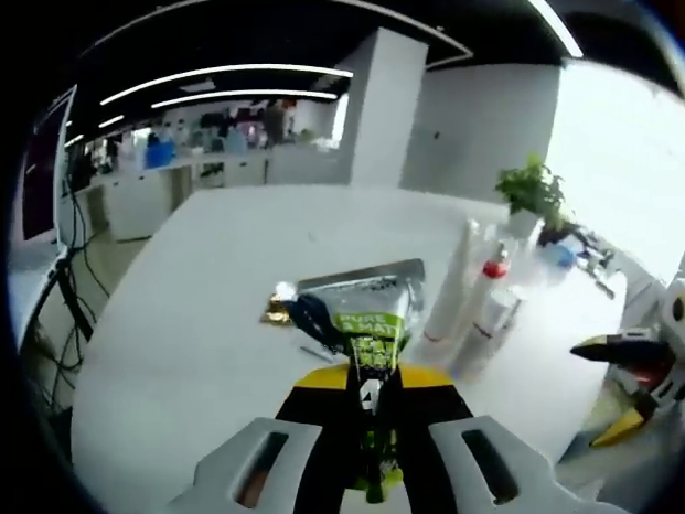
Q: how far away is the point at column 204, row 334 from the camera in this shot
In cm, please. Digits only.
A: 25.8
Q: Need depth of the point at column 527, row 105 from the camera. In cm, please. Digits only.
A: 146.9
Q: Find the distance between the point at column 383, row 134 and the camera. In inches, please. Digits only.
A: 96.7
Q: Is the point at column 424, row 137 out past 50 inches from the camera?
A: Yes.
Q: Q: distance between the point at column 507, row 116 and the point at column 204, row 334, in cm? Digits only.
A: 296.2
